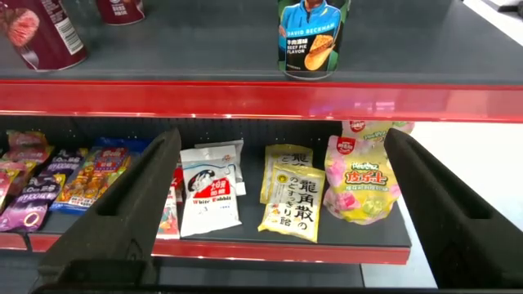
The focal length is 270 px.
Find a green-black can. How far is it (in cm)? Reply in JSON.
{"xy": [310, 37], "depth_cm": 25.6}
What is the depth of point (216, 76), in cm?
29.4
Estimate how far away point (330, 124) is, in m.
0.721
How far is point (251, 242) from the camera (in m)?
0.591
